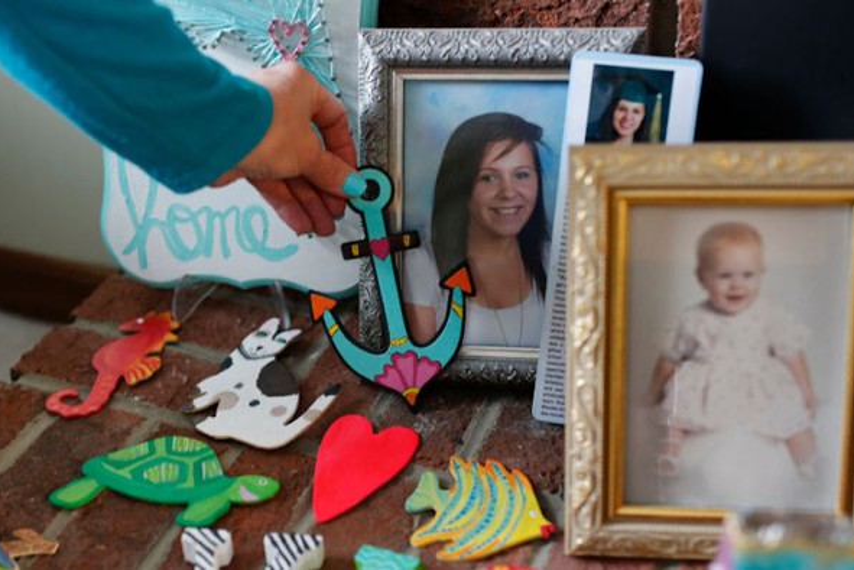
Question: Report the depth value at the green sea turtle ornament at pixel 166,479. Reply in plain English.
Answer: The picture puts the green sea turtle ornament at pixel 166,479 at a depth of 1.12 meters.

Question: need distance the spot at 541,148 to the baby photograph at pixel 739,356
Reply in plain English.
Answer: The spot at 541,148 and the baby photograph at pixel 739,356 sit about 0.20 meters from each other.

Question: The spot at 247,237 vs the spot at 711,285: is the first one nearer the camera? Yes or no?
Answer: no

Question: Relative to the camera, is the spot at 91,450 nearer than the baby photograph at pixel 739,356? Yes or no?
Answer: no

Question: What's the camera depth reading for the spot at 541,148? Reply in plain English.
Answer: The picture puts the spot at 541,148 at a depth of 1.13 meters.

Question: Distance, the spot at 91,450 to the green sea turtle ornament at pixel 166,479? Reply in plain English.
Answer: The distance of the spot at 91,450 from the green sea turtle ornament at pixel 166,479 is about 0.07 meters.

